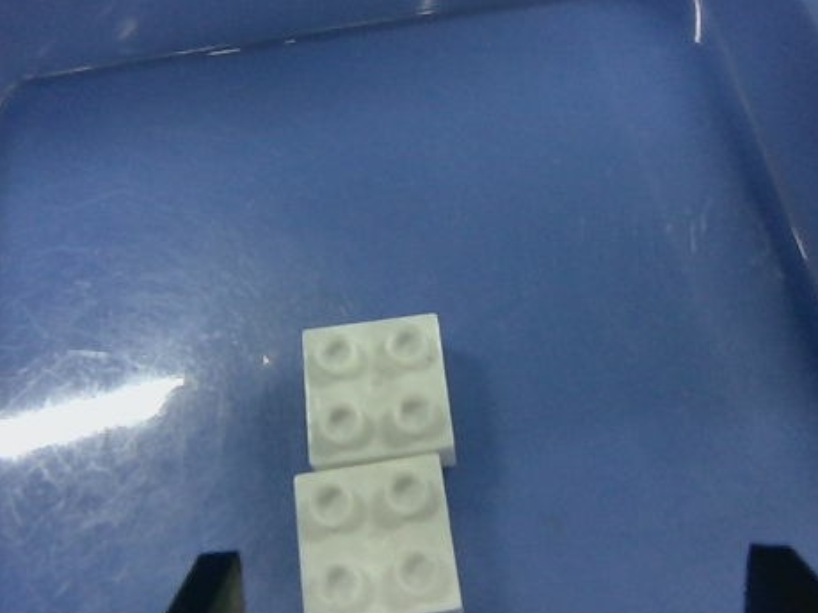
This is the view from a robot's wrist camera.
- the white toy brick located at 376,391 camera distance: 18.5 cm.
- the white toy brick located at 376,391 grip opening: 3.2 cm.
